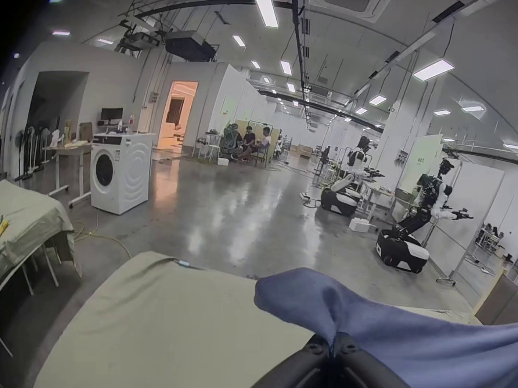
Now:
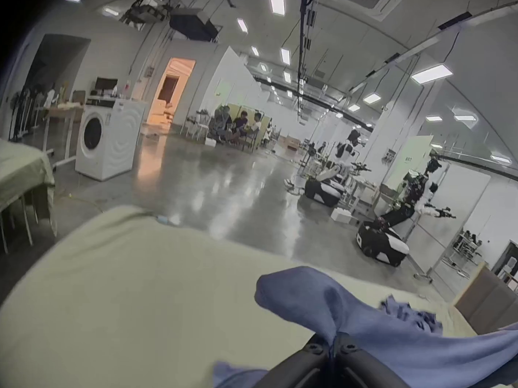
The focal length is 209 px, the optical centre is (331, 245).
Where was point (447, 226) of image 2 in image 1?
[465, 226]
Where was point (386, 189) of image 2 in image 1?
[402, 194]
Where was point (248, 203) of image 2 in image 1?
[265, 221]
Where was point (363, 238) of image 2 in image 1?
[382, 248]
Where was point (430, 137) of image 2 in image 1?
[439, 136]
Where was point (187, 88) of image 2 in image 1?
[194, 109]
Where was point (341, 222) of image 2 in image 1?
[360, 231]
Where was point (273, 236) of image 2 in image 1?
[293, 255]
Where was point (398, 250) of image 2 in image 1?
[418, 257]
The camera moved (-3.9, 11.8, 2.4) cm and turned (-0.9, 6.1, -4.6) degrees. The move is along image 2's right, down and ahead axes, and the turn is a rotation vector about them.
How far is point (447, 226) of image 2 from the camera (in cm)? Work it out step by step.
Match in image 1: (465, 226)
Lens distortion: too large to triangulate
Depth: about 276.1 cm
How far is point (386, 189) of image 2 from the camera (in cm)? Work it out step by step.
Match in image 1: (402, 194)
Lens distortion: small
Without the rotation = (402, 194) rotated by (0.9, -6.1, 4.6) degrees = (382, 197)
Shift in y = 197 - 189 = 8 px, too small to triangulate
Depth: about 363.3 cm
